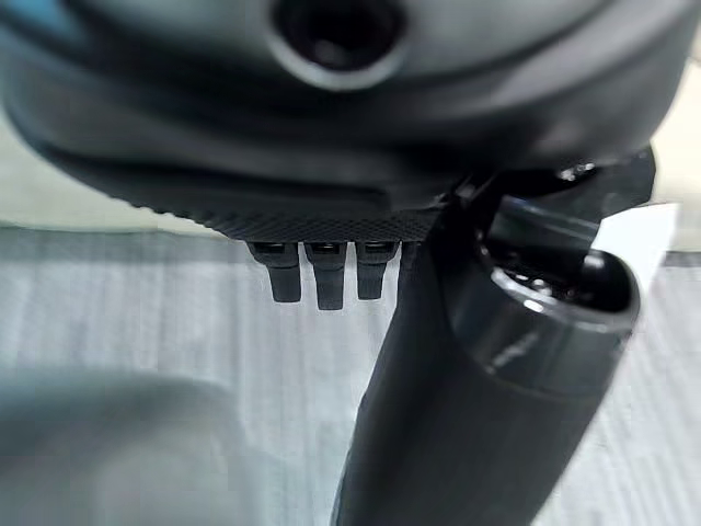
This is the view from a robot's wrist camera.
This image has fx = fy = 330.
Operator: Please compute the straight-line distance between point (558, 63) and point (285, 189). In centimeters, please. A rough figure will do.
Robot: 5
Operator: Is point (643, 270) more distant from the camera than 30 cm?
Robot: nope
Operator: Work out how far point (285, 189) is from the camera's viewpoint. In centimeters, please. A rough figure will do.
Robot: 6
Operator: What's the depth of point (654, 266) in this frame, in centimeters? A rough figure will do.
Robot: 12
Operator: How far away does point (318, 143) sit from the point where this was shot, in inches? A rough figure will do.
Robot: 2
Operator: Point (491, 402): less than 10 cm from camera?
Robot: yep
